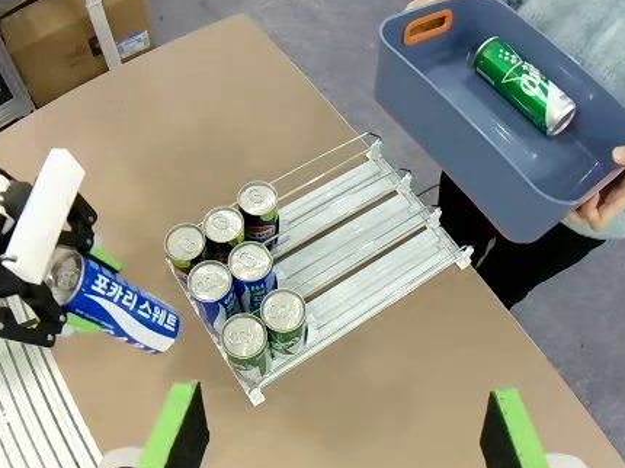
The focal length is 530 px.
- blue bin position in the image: x=454, y=124
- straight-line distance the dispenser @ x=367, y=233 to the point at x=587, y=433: 44.7 cm
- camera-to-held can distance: 42.9 cm
